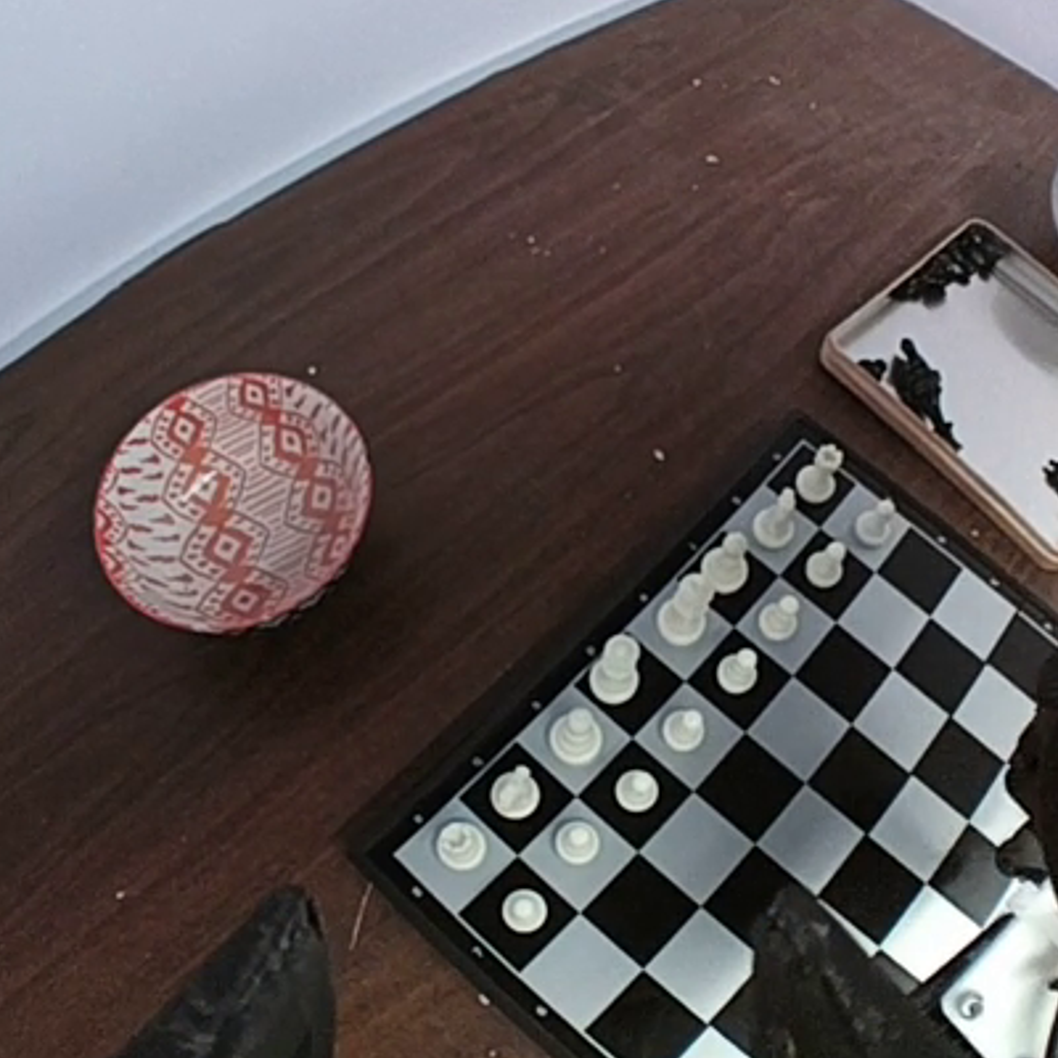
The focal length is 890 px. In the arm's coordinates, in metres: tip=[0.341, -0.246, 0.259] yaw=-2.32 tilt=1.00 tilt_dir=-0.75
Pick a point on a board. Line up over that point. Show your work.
Board: at (845, 778)
Where the gripper would land: (542, 971)
Gap right in the image ~ 0.119 m
Gap up in the image ~ 0.069 m
Image right, in the arm's axes = (cos(yaw), sin(yaw)) = (cos(-2.32), sin(-2.32)) = (-0.681, -0.732)
Image up, in the arm's axes = (-sin(yaw), cos(yaw)) = (0.732, -0.681)
Move = gap right * image right + gap up * image up = 0.119 * (-0.681, -0.732) + 0.069 * (0.732, -0.681) = (-0.031, -0.134) m
New position = tip + move = (0.341, -0.246) + (-0.031, -0.134) = (0.310, -0.380) m
Length of the move = sqrt((-0.031)**2 + (-0.134)**2) = 0.138 m
Already lined up (within 0.02 m)? 0.138 >= 0.02, so no
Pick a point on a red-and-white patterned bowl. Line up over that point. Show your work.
Red-and-white patterned bowl: at (234, 498)
Where the gripper would land: (542, 971)
Gap right in the image ~ -0.141 m
Gap up in the image ~ 0.197 m
Image right, in the arm's axes = (cos(yaw), sin(yaw)) = (cos(-2.32), sin(-2.32)) = (-0.681, -0.732)
Image up, in the arm's axes = (-sin(yaw), cos(yaw)) = (0.732, -0.681)
Move = gap right * image right + gap up * image up = -0.141 * (-0.681, -0.732) + 0.197 * (0.732, -0.681) = (0.240, -0.031) m
New position = tip + move = (0.341, -0.246) + (0.240, -0.031) = (0.581, -0.277) m
Length of the move = sqrt(0.240**2 + (-0.031)**2) = 0.242 m
Already lined up (within 0.02 m)? 0.242 >= 0.02, so no
